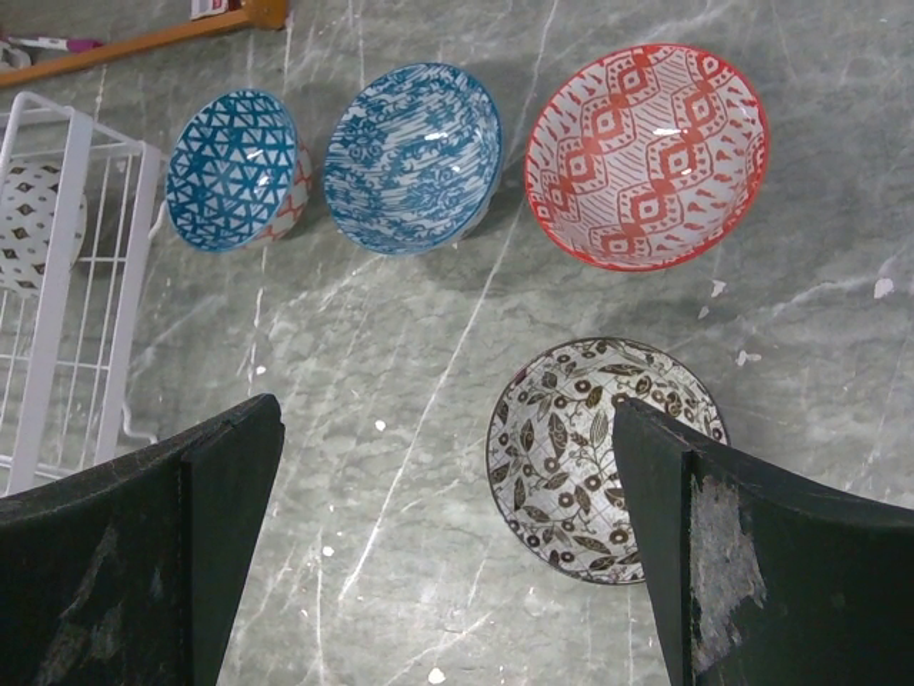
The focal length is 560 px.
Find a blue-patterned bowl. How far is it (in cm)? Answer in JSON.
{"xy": [417, 146], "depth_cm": 37.8}
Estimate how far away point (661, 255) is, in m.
0.29
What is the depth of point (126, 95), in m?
0.52
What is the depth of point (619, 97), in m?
0.31
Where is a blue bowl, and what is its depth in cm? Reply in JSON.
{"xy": [230, 177], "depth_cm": 43.2}
